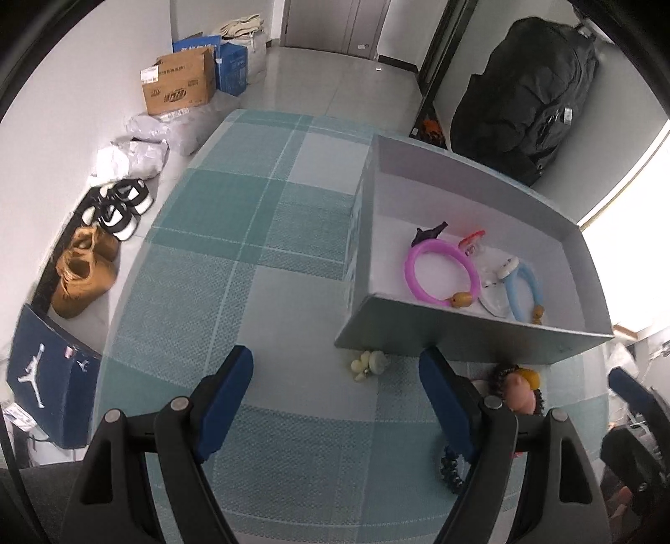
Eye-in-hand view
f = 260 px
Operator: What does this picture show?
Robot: It shows a robot gripper over a checked tablecloth with an open box of hair accessories, in a room with shoes and packages along the wall.
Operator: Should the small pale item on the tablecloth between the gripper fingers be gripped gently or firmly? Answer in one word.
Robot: Gently
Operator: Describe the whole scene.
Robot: A table with a green and white checked cloth holds an open grey-white box with a few hair accessories inside, and more small items lie on the cloth nearby. Shoes, boxes and plastic bags sit along the wall on the left, and a large black bag hangs on the right. Dark gripper fingers reach in from the bottom of the view.
Operator: Would the point at (355, 368) be more than 82mm from the camera in this shot?
Robot: Yes
